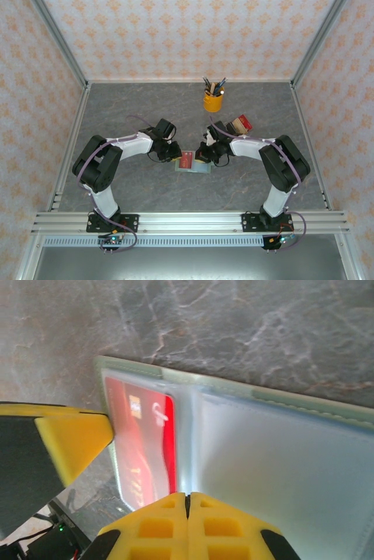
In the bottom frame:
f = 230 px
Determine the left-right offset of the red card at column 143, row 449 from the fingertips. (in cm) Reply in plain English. 2.3 centimeters left, roughly.
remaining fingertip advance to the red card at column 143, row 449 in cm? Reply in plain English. 2.8 centimeters ahead.
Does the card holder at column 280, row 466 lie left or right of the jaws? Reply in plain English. Looks like right.
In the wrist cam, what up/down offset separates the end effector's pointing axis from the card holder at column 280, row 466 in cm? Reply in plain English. 2.9 centimeters up relative to the gripper axis.
